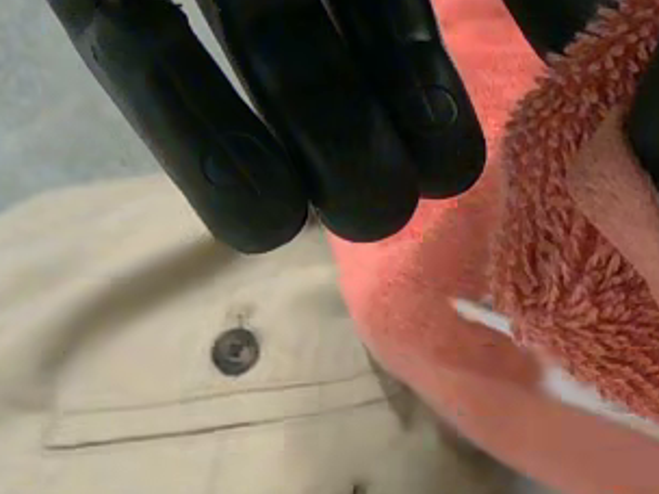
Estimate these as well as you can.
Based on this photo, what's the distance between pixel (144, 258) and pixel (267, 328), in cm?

Best guess: 7.3 cm.

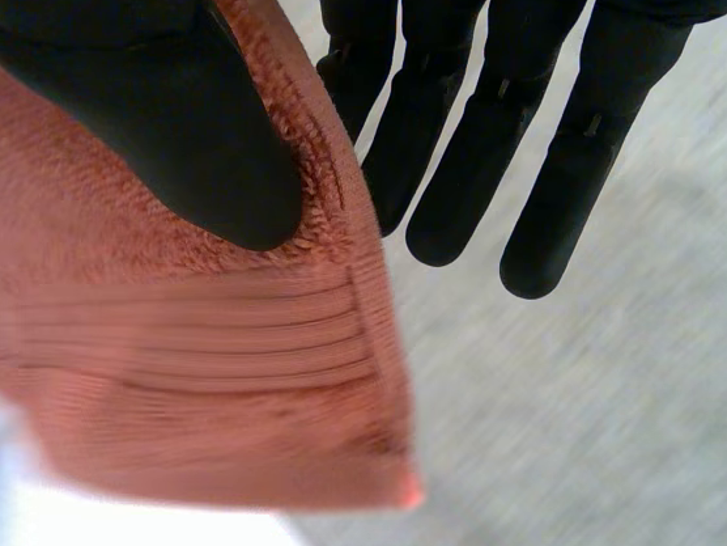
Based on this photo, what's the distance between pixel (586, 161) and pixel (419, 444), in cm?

Best guess: 49.7 cm.

